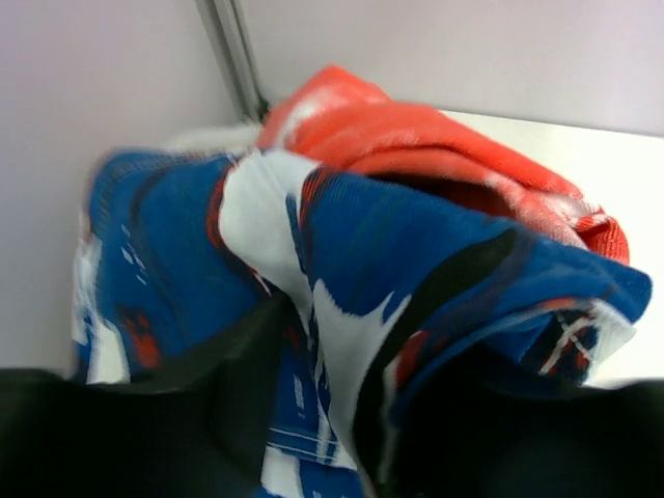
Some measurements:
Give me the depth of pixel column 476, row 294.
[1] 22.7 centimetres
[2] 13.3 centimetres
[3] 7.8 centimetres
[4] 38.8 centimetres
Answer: [3] 7.8 centimetres
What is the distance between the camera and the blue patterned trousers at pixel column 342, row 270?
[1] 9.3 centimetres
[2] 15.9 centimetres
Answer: [1] 9.3 centimetres
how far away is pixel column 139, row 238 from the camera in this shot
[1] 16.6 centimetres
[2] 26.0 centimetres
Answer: [1] 16.6 centimetres
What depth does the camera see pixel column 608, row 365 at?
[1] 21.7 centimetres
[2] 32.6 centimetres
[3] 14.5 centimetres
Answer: [2] 32.6 centimetres
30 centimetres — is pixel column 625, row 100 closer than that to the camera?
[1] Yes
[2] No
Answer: [2] No
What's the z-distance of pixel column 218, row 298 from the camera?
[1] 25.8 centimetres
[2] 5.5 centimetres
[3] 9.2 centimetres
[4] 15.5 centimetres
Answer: [4] 15.5 centimetres
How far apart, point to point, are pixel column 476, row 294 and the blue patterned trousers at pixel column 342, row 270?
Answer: 3.0 centimetres
